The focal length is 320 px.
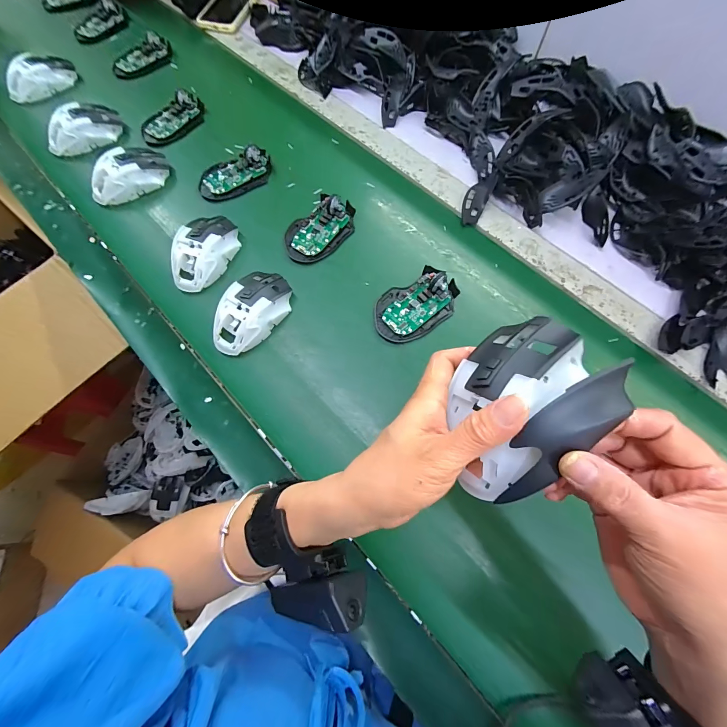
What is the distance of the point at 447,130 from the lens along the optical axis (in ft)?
1.740

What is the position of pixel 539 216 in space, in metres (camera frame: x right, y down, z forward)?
(0.246, -0.205, 0.448)

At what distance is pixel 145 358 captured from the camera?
37.4cm

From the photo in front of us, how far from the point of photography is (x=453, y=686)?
0.934ft

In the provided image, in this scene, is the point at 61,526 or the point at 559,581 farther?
the point at 61,526

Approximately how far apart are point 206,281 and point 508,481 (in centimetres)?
40.9

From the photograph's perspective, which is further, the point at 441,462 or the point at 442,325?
the point at 442,325

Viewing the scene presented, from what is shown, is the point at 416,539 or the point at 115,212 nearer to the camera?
the point at 416,539

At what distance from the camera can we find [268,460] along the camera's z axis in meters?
0.346

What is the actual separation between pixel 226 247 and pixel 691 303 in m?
0.616

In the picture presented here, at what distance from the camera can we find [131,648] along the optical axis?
0.599ft

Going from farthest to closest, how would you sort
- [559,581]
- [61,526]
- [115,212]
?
1. [61,526]
2. [115,212]
3. [559,581]

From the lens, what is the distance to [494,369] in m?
0.189

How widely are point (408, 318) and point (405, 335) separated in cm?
2.3

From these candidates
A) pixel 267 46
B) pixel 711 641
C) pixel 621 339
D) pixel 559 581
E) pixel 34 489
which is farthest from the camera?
pixel 34 489

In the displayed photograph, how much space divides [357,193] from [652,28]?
1051mm

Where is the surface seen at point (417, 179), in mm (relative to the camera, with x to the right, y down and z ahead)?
(83, -284, 495)

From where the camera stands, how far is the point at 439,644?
29.5 cm

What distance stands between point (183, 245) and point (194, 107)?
0.313 meters

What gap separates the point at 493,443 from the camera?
16.6 centimetres

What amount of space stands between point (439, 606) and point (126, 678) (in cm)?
25.7

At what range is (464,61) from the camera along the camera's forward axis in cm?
54.3

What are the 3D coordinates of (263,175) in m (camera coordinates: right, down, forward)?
(-0.154, -0.287, 0.491)
